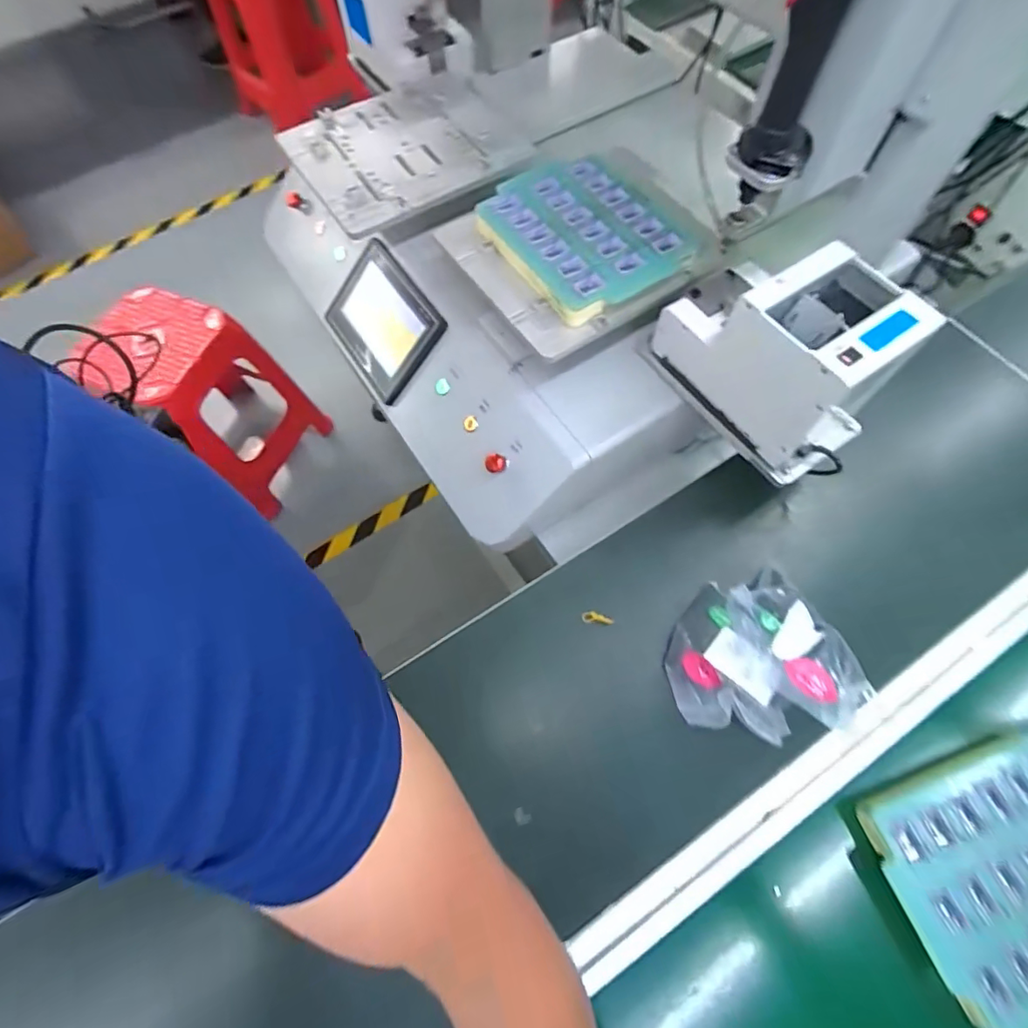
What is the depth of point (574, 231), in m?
0.598
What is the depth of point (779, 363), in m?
0.481
